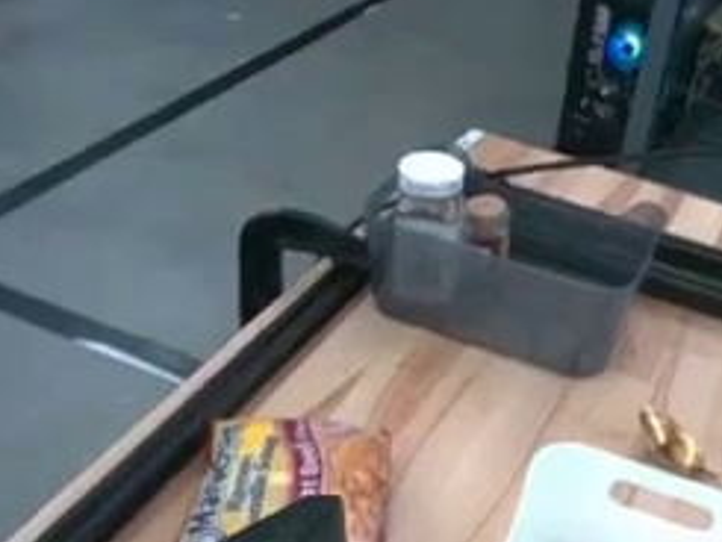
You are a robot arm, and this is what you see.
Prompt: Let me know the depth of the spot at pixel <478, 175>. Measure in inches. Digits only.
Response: 33.2

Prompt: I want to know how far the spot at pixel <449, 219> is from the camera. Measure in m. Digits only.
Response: 0.669

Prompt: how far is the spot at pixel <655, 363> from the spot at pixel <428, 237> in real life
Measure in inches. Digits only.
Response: 7.5

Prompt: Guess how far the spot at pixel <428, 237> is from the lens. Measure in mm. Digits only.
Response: 661

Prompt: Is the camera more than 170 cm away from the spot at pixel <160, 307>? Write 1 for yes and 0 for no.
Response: 1

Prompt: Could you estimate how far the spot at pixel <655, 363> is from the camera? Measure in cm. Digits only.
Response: 67.5

